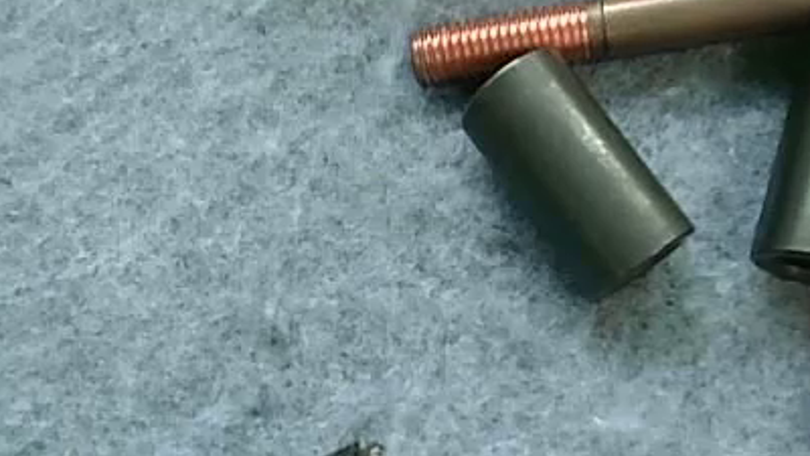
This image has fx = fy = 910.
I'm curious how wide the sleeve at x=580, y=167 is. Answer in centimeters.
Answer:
1.7 cm or so.
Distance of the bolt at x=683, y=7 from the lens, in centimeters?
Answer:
It's 13.4 cm away.
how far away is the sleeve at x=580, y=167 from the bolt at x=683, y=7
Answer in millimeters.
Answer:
~30 mm
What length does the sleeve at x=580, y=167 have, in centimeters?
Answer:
Probably 3.5 cm.
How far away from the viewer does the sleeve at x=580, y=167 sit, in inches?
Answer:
The sleeve at x=580, y=167 sits about 5.0 in away.
